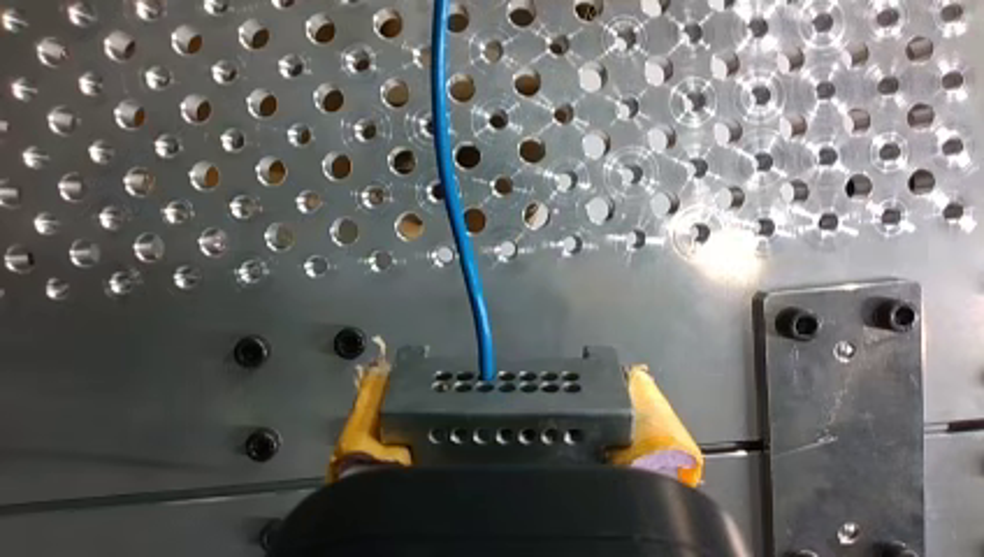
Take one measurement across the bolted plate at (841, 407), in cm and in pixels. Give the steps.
Actual size ≈ 5.1 cm
Edges: (758, 419), (923, 417)
Size in pixels = √((923 − 758)² + (419 − 417)²) = 165 px
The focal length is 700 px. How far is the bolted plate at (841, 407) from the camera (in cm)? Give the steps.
Depth = focal length × actual size ÷ size in pixels = 700 × 5.1 ÷ 165 = 21.6 cm
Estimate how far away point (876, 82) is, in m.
0.215
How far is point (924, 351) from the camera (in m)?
0.225
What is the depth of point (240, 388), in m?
0.222
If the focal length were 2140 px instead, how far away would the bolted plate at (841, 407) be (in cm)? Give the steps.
Depth = focal length × actual size ÷ size in pixels = 2140 × 5.1 ÷ 165 = 66.1 cm
